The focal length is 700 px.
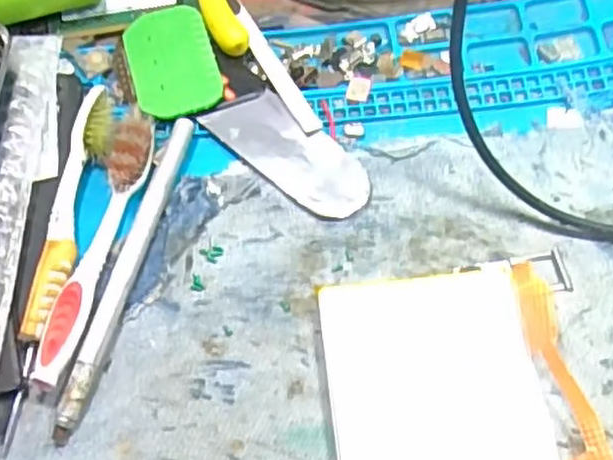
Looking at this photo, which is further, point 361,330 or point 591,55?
point 591,55

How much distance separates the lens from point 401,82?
0.28m

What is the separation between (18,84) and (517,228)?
0.20 meters

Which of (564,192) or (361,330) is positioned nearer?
(361,330)

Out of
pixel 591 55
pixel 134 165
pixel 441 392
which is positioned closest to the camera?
pixel 441 392

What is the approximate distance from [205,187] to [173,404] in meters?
0.08

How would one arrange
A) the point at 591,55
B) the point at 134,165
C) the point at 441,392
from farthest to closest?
the point at 591,55
the point at 134,165
the point at 441,392

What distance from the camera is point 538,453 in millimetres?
209

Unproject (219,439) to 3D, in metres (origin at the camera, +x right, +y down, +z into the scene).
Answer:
(-0.028, 0.067, 0.222)

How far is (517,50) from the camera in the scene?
29.0 centimetres

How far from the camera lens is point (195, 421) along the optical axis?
225mm

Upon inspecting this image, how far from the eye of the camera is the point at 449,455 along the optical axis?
21.2 cm

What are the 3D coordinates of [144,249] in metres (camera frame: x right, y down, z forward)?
(-0.059, 0.007, 0.251)

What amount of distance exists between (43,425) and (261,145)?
0.13m

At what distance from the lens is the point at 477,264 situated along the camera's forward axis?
0.25 meters

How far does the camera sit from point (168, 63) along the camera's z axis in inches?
11.33

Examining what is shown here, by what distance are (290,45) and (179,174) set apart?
0.08m

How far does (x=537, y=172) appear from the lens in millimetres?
264

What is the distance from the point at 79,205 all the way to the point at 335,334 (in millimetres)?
112

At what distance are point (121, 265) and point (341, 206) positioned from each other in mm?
82

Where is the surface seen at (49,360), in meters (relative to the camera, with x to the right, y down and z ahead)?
(-0.083, 0.042, 0.223)

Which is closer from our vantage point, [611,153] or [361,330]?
[361,330]

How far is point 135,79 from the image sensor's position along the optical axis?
0.933 feet
